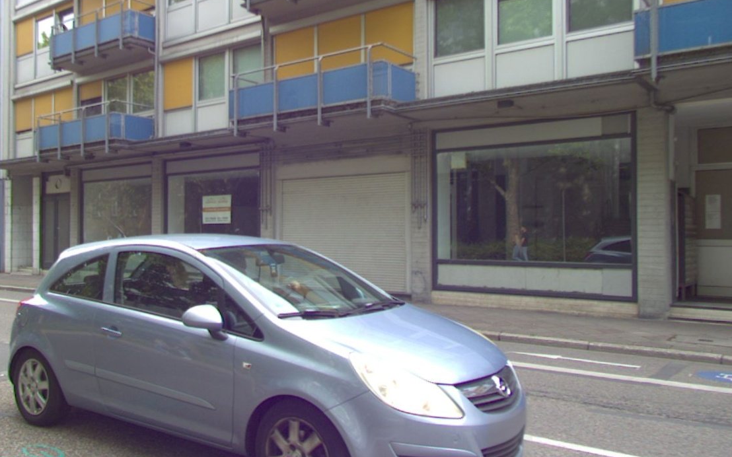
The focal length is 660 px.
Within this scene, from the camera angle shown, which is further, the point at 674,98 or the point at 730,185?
the point at 730,185

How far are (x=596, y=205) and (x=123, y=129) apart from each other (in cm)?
1647

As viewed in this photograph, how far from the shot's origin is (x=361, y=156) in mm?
14156

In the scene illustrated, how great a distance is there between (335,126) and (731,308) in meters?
7.94

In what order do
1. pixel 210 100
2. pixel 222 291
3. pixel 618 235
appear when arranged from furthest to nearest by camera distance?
1. pixel 618 235
2. pixel 210 100
3. pixel 222 291

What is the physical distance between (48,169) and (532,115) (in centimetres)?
1560

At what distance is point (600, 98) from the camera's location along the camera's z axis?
11658 millimetres

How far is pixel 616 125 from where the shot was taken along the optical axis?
11.7 meters

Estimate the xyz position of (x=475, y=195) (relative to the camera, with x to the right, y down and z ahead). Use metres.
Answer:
(3.67, -1.14, 23.67)

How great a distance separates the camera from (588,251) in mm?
25594

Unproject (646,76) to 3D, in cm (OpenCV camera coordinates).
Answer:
(408, -221, 1054)

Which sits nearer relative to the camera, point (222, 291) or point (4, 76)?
point (222, 291)

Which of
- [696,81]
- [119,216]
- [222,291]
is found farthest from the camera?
[119,216]

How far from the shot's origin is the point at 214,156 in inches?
650

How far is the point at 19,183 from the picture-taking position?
21.9 metres

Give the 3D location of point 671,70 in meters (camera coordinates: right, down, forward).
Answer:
(4.19, -2.16, 9.96)

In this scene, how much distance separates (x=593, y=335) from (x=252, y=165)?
8.87m

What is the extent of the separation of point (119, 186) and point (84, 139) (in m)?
3.76

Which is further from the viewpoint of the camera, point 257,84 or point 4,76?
point 4,76

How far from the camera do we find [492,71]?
12730 millimetres

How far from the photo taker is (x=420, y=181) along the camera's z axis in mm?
13326

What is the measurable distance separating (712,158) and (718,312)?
335cm

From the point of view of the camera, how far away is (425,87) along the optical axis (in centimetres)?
1333
